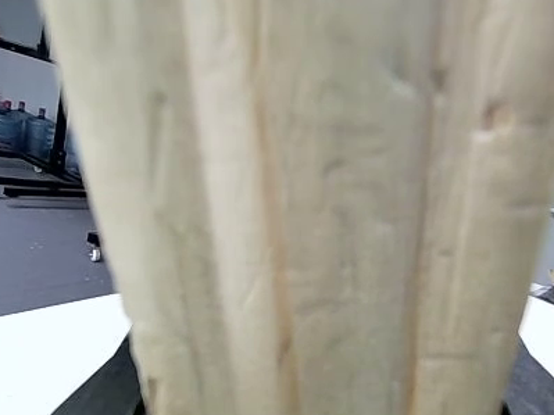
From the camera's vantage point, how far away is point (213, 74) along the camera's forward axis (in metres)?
0.049

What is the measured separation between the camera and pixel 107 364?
0.231 feet

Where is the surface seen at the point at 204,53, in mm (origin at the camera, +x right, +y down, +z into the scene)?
(-7, -16, 49)

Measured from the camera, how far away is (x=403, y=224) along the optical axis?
5.0 centimetres

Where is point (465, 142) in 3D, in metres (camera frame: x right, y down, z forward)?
(0.021, -0.007, 0.047)

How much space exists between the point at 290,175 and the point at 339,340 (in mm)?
23

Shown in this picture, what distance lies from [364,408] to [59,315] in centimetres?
43.6

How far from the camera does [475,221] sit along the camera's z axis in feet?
0.158

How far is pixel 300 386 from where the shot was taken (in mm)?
56

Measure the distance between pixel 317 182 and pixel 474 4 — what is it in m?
0.024

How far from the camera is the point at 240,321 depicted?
55 mm

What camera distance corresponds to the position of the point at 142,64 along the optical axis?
0.165 feet

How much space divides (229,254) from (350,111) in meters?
0.023

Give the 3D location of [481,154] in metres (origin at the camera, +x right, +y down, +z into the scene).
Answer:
(0.023, -0.006, 0.047)

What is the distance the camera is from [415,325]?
5.2 cm

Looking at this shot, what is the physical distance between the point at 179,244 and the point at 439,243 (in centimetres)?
3.2

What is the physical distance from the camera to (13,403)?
0.997 feet
